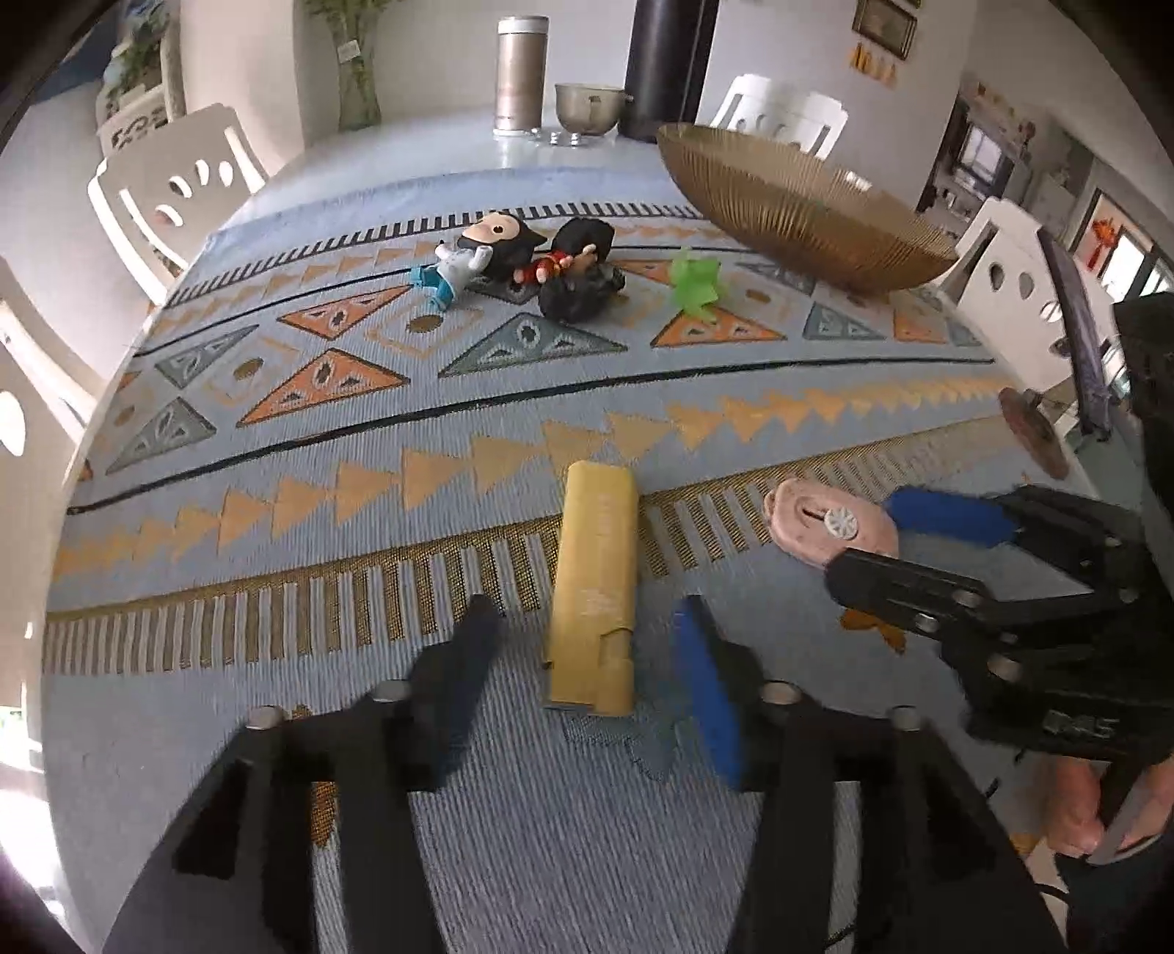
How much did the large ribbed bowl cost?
I can't tell the bowl's price from a photo.

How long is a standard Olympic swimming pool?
50 metres

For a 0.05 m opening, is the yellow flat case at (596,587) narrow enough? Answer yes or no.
yes

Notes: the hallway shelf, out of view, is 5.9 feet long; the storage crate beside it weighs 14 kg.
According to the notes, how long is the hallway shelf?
The notes give the hallway shelf's length as 5.9 feet.

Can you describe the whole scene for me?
A long table with a blue patterned cloth stands in a bright room, with white chairs around it. Small figurines, a large ribbed bowl and some containers sit toward the far side, while a yellow object lies nearer, between your jaws. Another black gripper with blue tips reaches in from the right, near a pink object.

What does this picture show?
It shows a dining table with a patterned cloth, holding small toys, a ribbed bowl and a few other items, with gripper jaws in the foreground.

